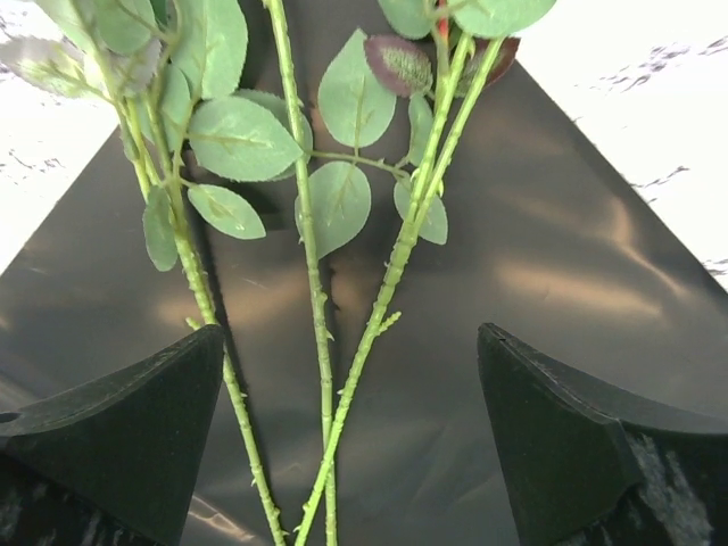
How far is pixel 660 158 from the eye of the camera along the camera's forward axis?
7.30 inches

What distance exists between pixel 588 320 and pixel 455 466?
0.341ft

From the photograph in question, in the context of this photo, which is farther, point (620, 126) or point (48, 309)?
point (48, 309)

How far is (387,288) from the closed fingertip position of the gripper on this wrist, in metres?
0.047

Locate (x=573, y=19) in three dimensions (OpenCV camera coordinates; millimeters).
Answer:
(80, -99, 171)

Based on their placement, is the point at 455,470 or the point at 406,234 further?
the point at 455,470

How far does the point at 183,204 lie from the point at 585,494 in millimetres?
177

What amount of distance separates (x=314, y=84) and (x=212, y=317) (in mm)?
112

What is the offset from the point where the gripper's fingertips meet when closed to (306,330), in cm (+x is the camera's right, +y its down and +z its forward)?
(-2.3, 0.7, 6.6)

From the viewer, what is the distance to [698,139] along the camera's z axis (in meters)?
0.183

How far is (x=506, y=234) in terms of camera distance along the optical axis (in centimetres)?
19.8

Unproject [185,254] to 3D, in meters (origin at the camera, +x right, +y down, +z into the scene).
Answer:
(-0.076, -0.009, 0.188)

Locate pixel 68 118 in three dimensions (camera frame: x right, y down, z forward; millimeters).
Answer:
(-129, -68, 191)

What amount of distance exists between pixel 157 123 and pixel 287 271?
0.262 ft

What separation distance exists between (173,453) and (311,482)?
0.155 metres

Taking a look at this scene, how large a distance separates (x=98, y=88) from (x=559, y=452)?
174 mm

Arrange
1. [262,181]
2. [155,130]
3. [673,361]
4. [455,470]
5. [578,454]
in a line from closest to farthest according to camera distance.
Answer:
[578,454]
[155,130]
[262,181]
[673,361]
[455,470]

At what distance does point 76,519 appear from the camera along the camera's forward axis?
0.243 ft

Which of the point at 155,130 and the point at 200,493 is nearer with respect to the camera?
the point at 155,130

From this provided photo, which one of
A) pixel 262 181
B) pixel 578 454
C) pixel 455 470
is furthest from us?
pixel 455 470

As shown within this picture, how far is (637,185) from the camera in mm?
190

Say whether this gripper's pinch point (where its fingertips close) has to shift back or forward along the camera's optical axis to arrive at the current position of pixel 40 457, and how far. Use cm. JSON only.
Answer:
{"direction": "back", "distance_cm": 8.3}

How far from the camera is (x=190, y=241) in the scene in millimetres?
188

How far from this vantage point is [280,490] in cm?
24.9

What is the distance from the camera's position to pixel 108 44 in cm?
14.5

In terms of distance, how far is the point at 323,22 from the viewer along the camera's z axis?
0.172 metres

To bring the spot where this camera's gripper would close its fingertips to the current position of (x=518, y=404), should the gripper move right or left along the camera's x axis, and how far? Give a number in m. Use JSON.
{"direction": "right", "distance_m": 0.043}
